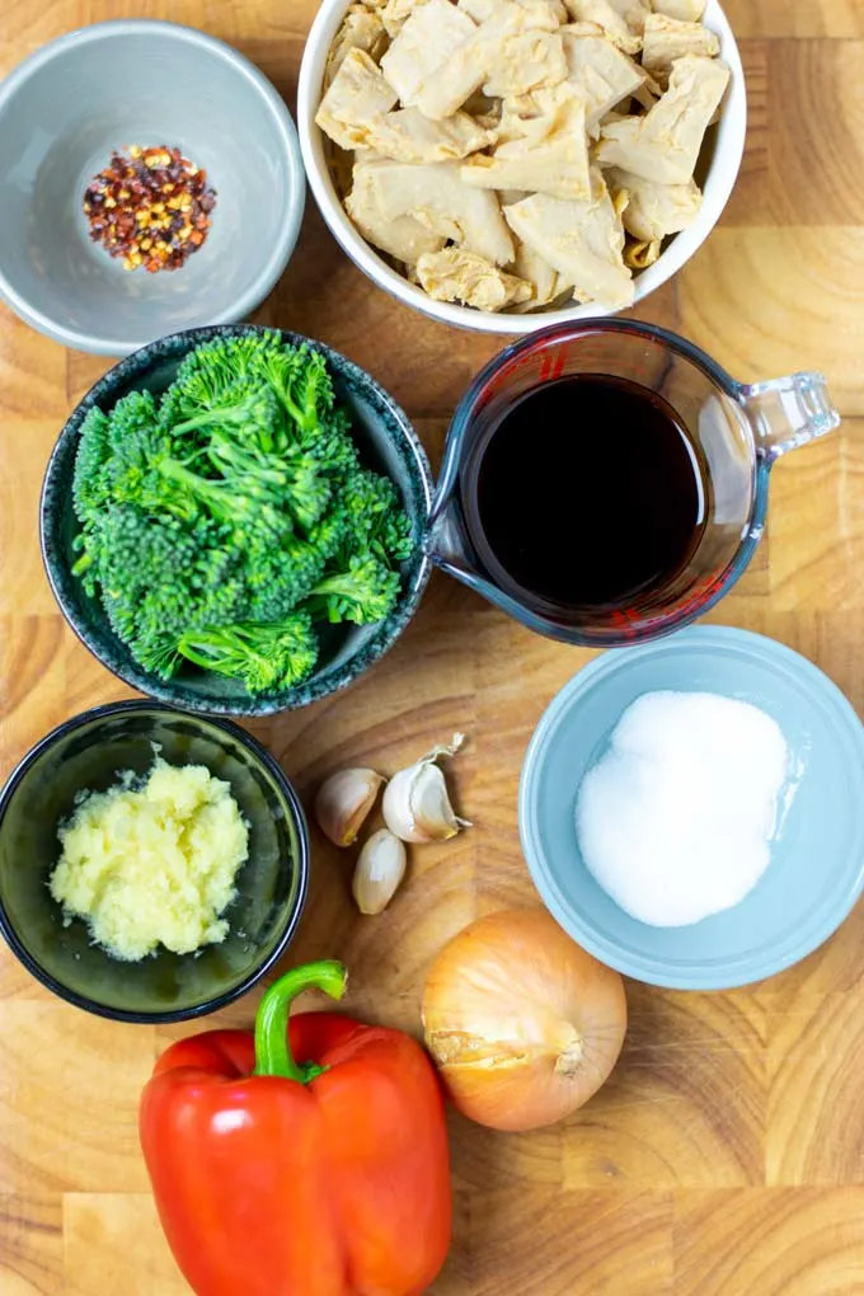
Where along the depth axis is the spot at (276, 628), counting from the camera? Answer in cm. 68.8 cm
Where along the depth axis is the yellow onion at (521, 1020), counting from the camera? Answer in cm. 73.6 cm
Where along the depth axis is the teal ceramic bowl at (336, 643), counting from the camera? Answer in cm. 72.0 cm
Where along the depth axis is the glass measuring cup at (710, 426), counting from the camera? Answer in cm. 70.5 cm
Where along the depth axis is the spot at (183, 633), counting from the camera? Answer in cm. 68.4 cm
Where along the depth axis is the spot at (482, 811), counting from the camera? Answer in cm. 77.5 cm
